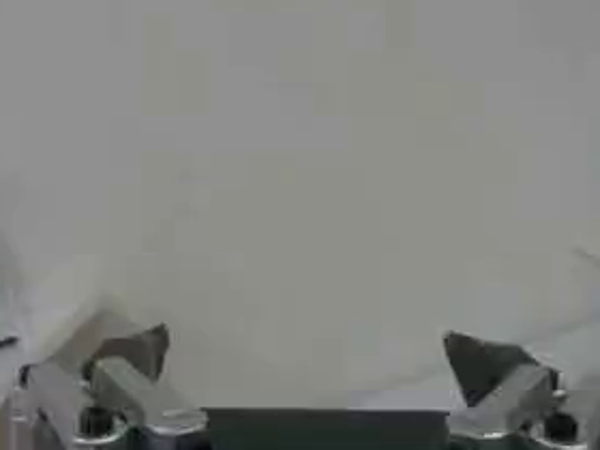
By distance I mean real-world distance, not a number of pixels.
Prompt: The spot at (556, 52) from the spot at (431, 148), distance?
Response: About 143 mm.

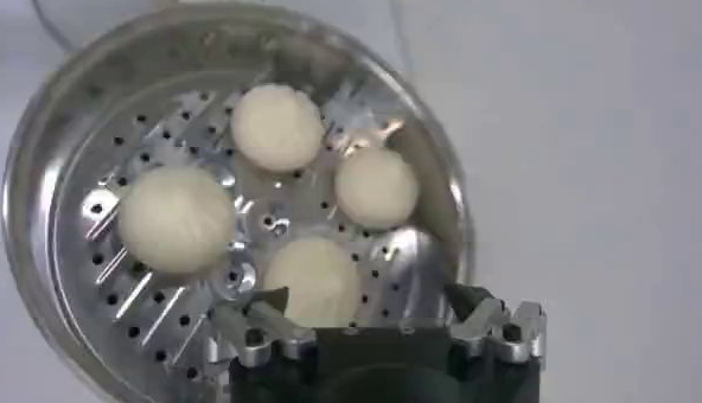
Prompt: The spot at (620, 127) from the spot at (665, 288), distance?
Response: About 157 mm.

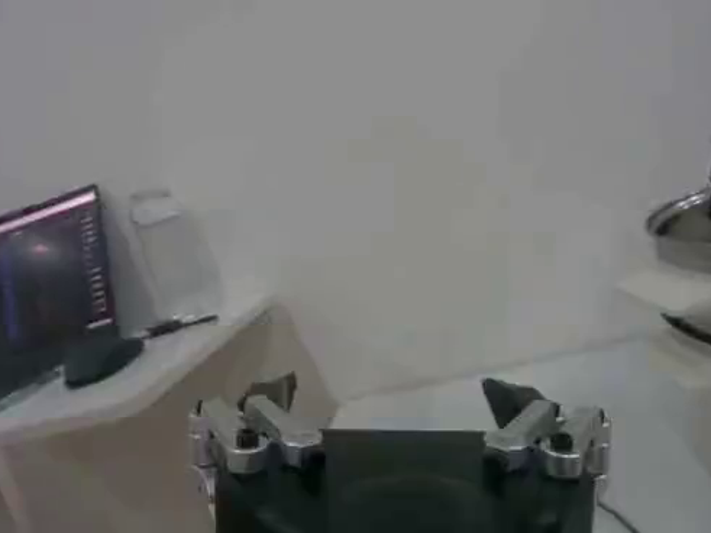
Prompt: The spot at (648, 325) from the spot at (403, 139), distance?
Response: About 434 mm.

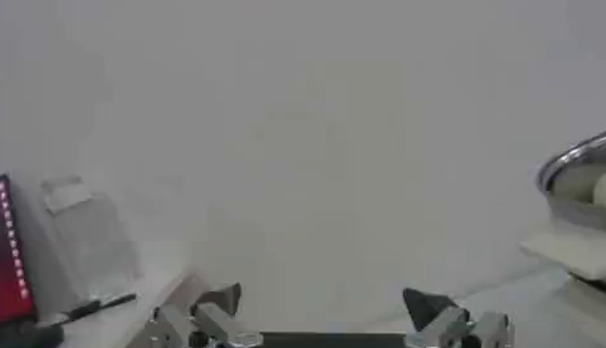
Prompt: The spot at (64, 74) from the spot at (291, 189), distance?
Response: About 404 mm.

